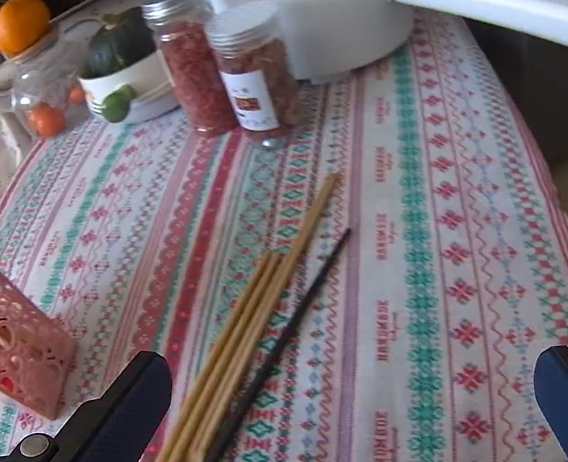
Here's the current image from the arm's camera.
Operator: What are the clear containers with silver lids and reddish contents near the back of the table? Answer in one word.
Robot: Jars
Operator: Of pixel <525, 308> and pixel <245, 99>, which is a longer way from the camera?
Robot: pixel <245, 99>
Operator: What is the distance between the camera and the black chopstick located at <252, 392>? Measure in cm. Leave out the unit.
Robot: 24.1
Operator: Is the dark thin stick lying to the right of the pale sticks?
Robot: Yes, the dark stick lies to the right of the pale ones.
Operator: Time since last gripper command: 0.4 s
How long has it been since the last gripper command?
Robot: 0.4 s
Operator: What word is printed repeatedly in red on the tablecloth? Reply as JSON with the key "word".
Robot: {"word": "HANDMADE"}
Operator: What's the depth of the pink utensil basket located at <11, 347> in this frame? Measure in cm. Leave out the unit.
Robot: 23.5
